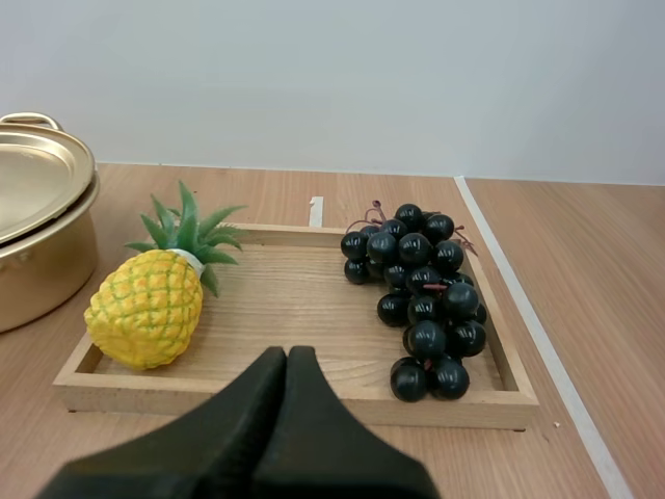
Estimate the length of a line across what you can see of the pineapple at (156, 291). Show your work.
Physical span ≈ 10.0 cm
Endpoints: (116, 360), (198, 222)
Span in pixels = √((198 − 116)² + (360 − 222)²) = 161 px
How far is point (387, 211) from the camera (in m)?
0.405
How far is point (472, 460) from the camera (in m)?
0.212
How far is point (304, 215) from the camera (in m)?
0.395
